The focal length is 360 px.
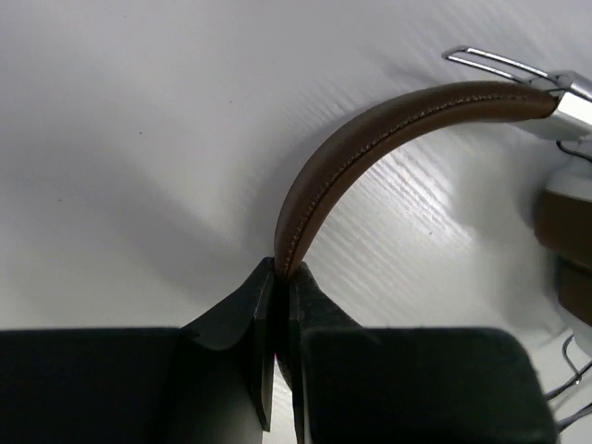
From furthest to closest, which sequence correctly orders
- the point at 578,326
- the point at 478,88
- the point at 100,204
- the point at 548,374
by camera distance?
the point at 548,374
the point at 578,326
the point at 100,204
the point at 478,88

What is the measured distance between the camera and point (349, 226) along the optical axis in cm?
15.6

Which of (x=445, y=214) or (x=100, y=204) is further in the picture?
(x=445, y=214)

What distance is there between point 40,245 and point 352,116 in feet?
0.437

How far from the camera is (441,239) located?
0.164m

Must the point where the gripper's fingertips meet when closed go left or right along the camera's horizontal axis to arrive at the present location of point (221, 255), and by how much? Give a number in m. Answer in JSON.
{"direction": "left", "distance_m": 0.026}

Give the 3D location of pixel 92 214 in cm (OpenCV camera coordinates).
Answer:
(-8.0, -0.5, 13.9)

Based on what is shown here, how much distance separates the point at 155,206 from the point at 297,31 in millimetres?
87

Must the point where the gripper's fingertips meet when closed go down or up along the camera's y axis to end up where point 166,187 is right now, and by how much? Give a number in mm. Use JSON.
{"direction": "up", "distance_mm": 32}

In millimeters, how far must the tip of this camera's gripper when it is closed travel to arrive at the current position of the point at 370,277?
40

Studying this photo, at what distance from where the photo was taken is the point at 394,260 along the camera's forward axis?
162 millimetres

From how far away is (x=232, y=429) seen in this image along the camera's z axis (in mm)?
65

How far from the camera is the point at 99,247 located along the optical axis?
142 mm

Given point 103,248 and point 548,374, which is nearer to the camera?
point 103,248

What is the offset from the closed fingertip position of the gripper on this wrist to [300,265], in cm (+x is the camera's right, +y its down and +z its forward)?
(0.6, -0.2, -1.8)

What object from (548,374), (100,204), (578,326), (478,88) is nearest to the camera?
(478,88)

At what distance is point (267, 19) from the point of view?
0.135 meters

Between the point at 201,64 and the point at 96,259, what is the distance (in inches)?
3.40

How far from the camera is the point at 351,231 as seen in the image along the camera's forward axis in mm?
156

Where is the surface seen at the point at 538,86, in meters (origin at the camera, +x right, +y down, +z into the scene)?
(0.088, -0.052, 0.131)

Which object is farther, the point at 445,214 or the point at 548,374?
the point at 548,374

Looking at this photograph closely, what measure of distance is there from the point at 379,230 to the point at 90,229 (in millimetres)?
118

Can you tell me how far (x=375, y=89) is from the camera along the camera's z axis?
0.146 m

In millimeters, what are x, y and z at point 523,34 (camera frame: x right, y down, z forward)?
(94, -81, 151)

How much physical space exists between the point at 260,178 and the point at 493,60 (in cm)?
11.0

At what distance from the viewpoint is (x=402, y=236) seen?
160mm
